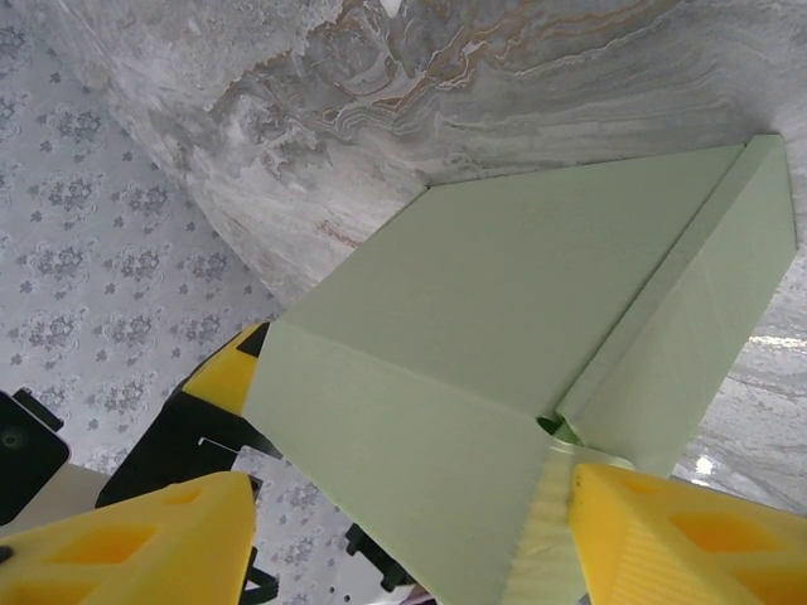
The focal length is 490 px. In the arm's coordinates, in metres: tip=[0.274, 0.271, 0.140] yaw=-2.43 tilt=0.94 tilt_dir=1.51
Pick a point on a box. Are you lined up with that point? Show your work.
Box: at (505, 316)
Spot straight below the gripper: (523, 360)
Gap right in the picture ≈ -0.013 m
Gap up in the picture ≈ -0.015 m (measured in the arm's xy plane; from this camera angle, the point appears above the landing spot)
Picture right, in the arm's axes = (cos(yaw), sin(yaw)) = (cos(-2.43), sin(-2.43)) = (-0.757, -0.653)
Picture up, in the arm's axes = (-sin(yaw), cos(yaw)) = (0.653, -0.757)
Move = gap right × picture right + gap up × picture up = -0.013 × (-0.757, -0.653) + (-0.015) × (0.653, -0.757) = (0.000, 0.020) m
Goal = tip + move = (0.274, 0.271) + (0.000, 0.020) = (0.274, 0.291) m
Distance to move = √(0.000² + 0.020²) = 0.02000 m
Lined up (within 0.02 m)? 0.02000 ≥ 0.02, so no
